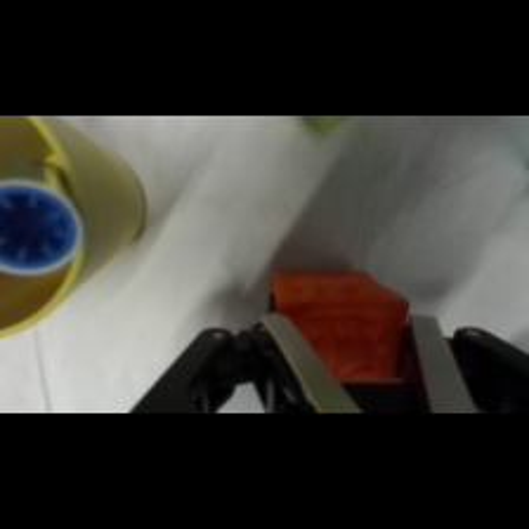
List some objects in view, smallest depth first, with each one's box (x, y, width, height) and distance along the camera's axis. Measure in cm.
- blue and white cap: [0, 179, 83, 97]; 6.1 cm
- yellow cup: [0, 116, 146, 222]; 9.9 cm

